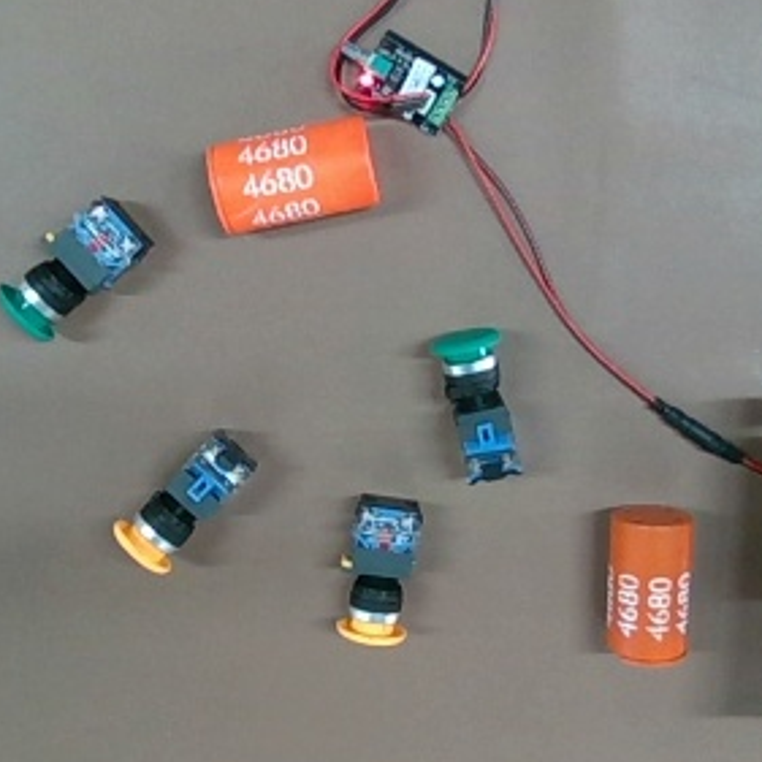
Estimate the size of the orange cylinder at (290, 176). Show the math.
Actual span ≈ 8.1 cm
Opposite edges: (213, 192), (373, 160)
Apparent span = √((373 - 213)² + (192 - 160)²) = 163 px
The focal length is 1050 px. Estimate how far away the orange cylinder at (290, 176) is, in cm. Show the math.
Depth = focal length × actual span / apparent span = 1050 × 8.1 / 163 = 52.2 cm
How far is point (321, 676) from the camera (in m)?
0.611
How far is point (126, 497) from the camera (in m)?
0.591
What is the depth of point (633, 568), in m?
0.561
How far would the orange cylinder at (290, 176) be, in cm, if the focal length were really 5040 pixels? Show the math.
Depth = focal length × actual span / apparent span = 5040 × 8.1 / 163 = 250.5 cm
